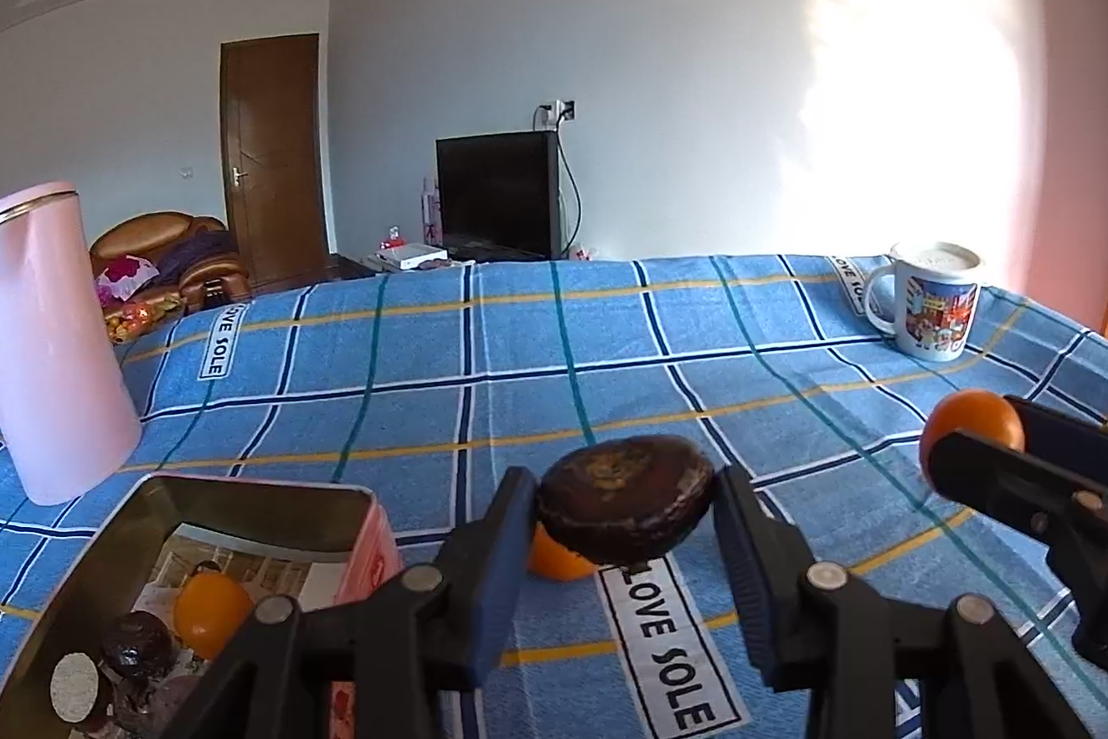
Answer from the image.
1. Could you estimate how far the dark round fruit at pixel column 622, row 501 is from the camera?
10.8 cm from the camera.
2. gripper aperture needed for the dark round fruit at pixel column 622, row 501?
Something like 3.9 cm.
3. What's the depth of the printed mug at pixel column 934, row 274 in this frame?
The printed mug at pixel column 934, row 274 sits about 38.2 cm away.
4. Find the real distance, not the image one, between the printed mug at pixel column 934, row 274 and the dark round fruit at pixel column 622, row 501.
About 39.6 cm apart.
